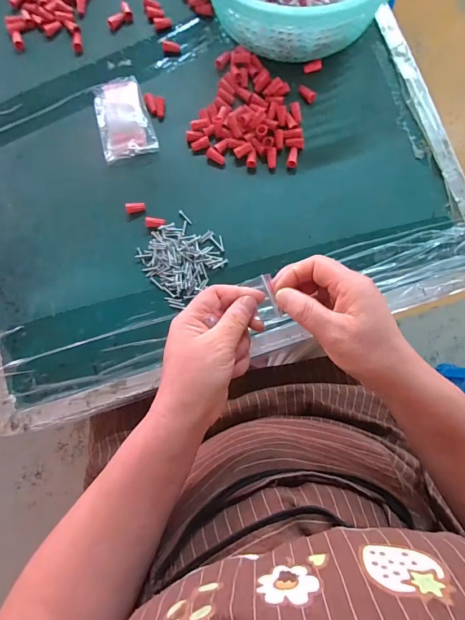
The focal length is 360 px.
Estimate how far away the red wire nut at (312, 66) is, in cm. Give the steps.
Opposite edges: (302, 70), (322, 64)
Physical size ≈ 2.6 cm
Apparent size = √((322 − 302)² + (70 − 64)²) = 21 px
Depth = focal length × physical size / apparent size = 360 × 2.6 / 21 = 44.6 cm
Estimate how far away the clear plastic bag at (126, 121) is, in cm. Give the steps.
Opposite edges: (112, 80), (133, 157)
Physical size ≈ 10.0 cm
Apparent size = √((133 − 112)² + (157 − 80)²) = 80 px
Depth = focal length × physical size / apparent size = 360 × 10.0 / 80 = 45.0 cm
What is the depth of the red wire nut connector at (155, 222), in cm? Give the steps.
Opposite edges: (144, 220), (165, 223)
Physical size ≈ 2.5 cm
Apparent size = √((165 − 144)² + (223 − 220)²) = 21 px
Depth = focal length × physical size / apparent size = 360 × 2.5 / 21 = 42.9 cm
